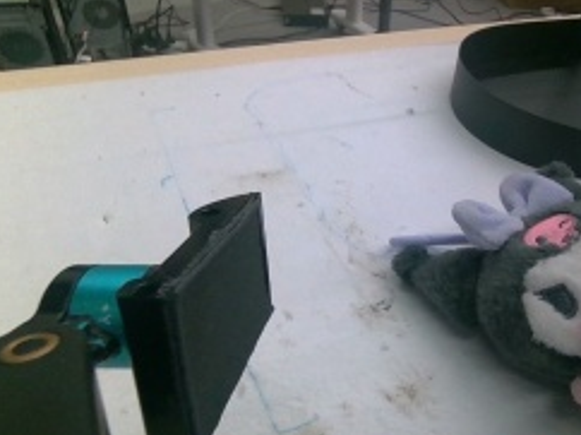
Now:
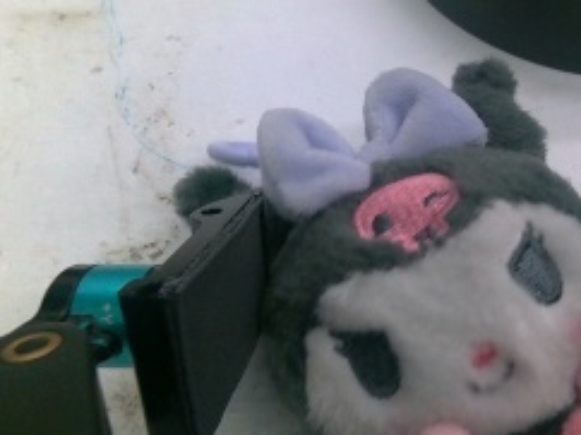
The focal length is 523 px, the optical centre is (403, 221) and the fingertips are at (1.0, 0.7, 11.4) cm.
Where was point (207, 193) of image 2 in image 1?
[416, 259]
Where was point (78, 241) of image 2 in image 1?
[335, 304]
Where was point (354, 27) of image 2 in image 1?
[449, 166]
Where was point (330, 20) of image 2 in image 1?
[432, 163]
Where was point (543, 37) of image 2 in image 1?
[574, 160]
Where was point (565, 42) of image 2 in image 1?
out of view
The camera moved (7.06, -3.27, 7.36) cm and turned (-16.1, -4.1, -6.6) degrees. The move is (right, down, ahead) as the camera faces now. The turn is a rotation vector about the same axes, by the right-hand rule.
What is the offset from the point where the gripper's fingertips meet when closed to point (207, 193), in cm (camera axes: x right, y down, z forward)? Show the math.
In image 1: (416, 259)
Lens distortion: small
Corrected for the turn = (416, 259) rotated by (16.1, 4.1, 6.6) degrees = (458, 114)
Parallax in x = 458 − 207 = 251 px
Pixels from centre = 458 − 403 = 55 px
Depth = (focal length × move right − pixels from centre × move ahead) ÷ parallax = (523 × 7.06 − 55 × 7.36) ÷ 251 = (3692.38 − 404.8) ÷ 251 = 3287.58 ÷ 251 = 13.1 cm
Right of the camera = (x − centre x) × depth ÷ focal length = (207 − 403) × 13.1 ÷ 523 = -4.9 cm
Down from the camera = (y − centre y) × depth ÷ focal length = (193 − 221) × 13.1 ÷ 523 = -0.7 cm
From the fingertips = (right, down, depth) − fingertips = (-4.9, -0.7, 13.1) − (1.0, 0.7, 11.4) = (-5.9, -1.4, 1.7) cm
Between the fingers? no
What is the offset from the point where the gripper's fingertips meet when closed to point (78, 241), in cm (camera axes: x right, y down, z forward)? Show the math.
In image 1: (335, 304)
Lens distortion: small
Corrected for the turn = (335, 304) rotated by (16.1, 4.1, 6.6) degrees = (373, 150)
Parallax in x = 373 − 78 = 295 px
Pixels from centre = 373 − 403 = -30 px
Depth = (focal length × move right − pixels from centre × move ahead) ÷ parallax = (523 × 7.06 − (-30) × 7.36) ÷ 295 = (3692.38 − (-220.8)) ÷ 295 = 3913.18 ÷ 295 = 13.3 cm
Right of the camera = (x − centre x) × depth ÷ focal length = (78 − 403) × 13.3 ÷ 523 = -8.3 cm
Down from the camera = (y − centre y) × depth ÷ focal length = (241 − 221) × 13.3 ÷ 523 = 0.5 cm
From the fingertips = (right, down, depth) − fingertips = (-8.3, 0.5, 13.3) − (1.0, 0.7, 11.4) = (-9.3, -0.2, 1.9) cm
Between the fingers? no
